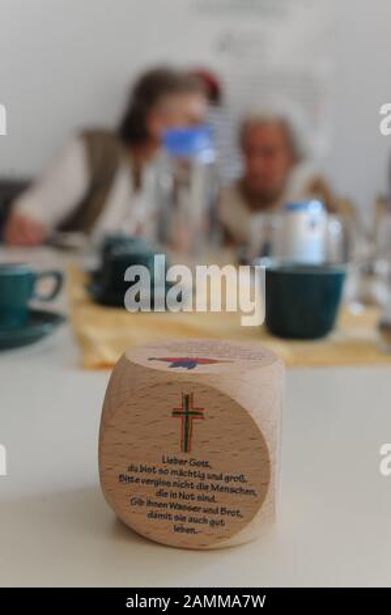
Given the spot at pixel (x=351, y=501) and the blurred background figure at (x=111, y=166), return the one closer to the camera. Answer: The spot at pixel (x=351, y=501)
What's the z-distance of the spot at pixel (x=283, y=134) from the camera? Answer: 10.0 feet
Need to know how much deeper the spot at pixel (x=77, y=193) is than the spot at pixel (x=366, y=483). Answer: 6.6 feet
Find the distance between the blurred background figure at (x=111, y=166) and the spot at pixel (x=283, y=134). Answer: 1.6 feet
